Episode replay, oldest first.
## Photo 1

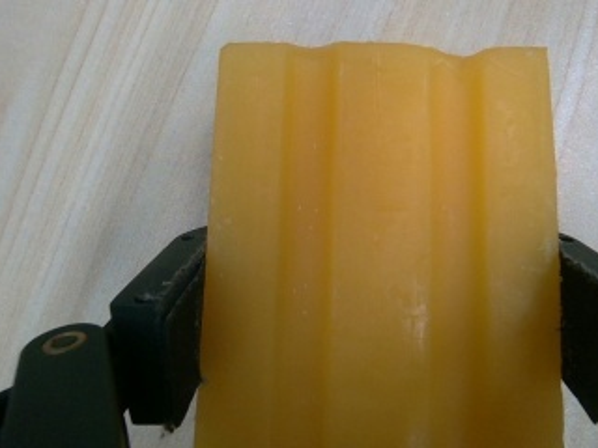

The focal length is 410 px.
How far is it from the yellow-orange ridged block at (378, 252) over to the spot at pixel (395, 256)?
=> 3 mm
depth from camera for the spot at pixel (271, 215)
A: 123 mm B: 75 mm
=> B
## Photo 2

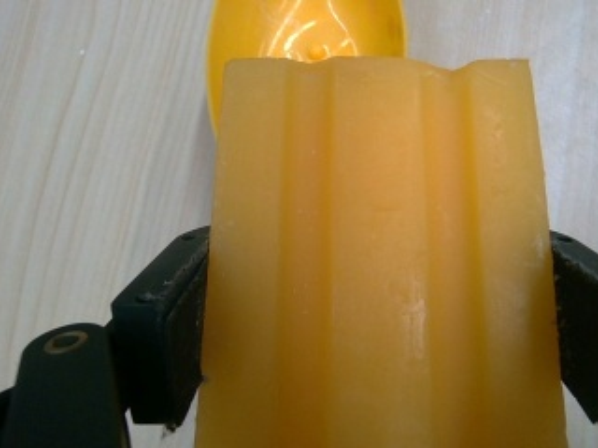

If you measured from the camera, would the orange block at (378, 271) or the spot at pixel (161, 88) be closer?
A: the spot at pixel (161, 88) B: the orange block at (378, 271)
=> B
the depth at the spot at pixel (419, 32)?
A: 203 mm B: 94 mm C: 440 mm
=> A
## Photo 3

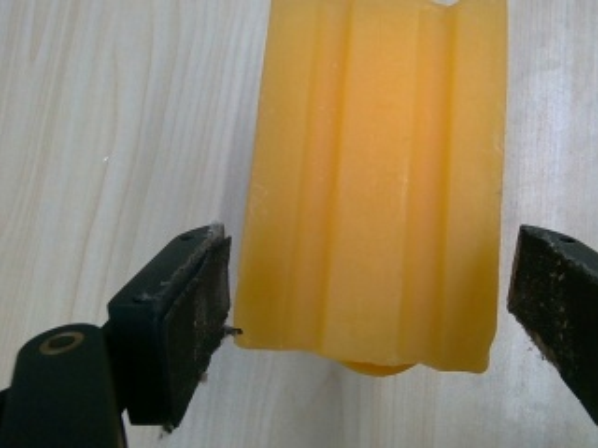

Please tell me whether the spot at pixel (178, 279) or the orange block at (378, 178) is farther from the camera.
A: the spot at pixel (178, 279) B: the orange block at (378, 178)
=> B
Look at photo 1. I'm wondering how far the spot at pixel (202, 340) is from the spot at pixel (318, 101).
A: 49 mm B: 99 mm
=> A
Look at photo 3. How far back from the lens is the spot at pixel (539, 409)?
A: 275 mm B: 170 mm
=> B
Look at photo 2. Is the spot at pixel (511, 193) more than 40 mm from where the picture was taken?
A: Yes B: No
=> A
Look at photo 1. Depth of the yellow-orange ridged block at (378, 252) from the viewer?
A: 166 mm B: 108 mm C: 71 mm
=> C
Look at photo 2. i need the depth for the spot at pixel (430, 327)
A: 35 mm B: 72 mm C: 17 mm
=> B
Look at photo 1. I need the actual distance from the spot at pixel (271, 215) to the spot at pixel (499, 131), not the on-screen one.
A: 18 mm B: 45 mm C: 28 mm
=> B
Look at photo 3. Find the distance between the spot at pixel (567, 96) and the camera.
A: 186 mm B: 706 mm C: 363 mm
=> A
